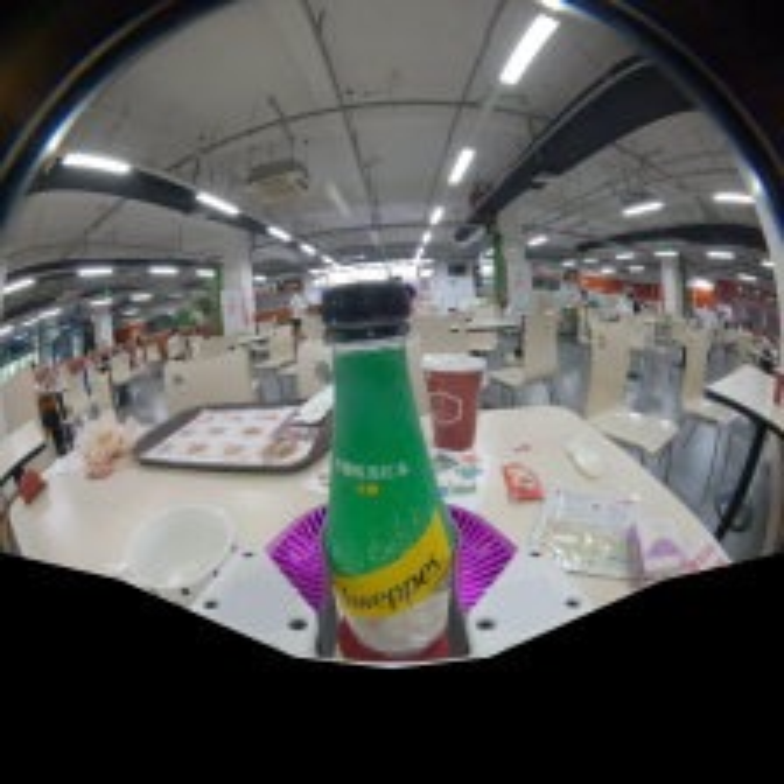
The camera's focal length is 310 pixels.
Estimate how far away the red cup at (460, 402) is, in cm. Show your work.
True span ≈ 6.2 cm
Opposite edges: (432, 402), (477, 402)
Apparent span = 477 − 432 = 45 px
Distance = focal length × true span / apparent span = 310 × 6.2 / 45 = 42.7 cm
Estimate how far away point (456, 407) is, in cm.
40.7
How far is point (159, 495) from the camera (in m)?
0.32
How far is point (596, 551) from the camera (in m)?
0.20
